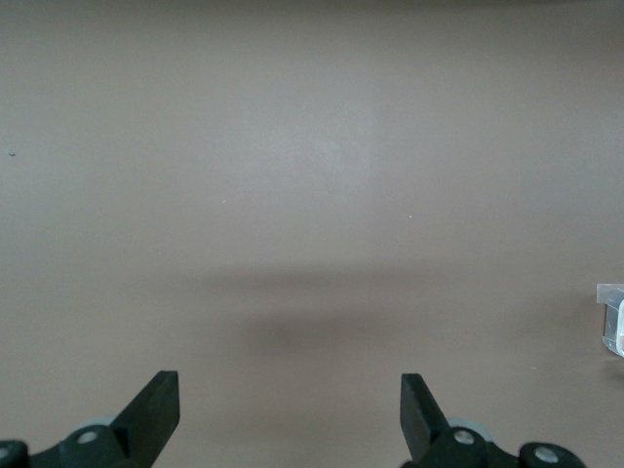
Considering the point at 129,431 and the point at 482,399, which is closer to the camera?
the point at 129,431

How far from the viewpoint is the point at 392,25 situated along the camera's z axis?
0.53m

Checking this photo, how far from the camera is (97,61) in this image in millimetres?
531

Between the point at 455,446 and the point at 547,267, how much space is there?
559 mm

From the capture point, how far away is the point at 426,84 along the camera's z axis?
0.54 metres

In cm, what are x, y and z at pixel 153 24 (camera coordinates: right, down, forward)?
(-22.7, -30.0, 52.6)

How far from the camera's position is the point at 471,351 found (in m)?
0.58

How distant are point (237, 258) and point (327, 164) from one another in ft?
0.63

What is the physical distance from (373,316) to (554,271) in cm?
28.0

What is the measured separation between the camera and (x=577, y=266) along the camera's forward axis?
564 millimetres

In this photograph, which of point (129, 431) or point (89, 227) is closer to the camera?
point (129, 431)

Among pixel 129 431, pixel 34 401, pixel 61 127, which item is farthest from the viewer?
pixel 34 401

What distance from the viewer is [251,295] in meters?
0.57

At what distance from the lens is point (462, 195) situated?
55.3 cm

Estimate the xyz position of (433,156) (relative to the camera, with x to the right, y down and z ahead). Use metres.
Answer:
(0.172, -0.119, 0.547)

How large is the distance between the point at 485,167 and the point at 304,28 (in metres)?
0.33

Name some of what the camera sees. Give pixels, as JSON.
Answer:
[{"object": "box", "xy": [613, 317]}]

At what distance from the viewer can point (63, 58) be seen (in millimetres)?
531
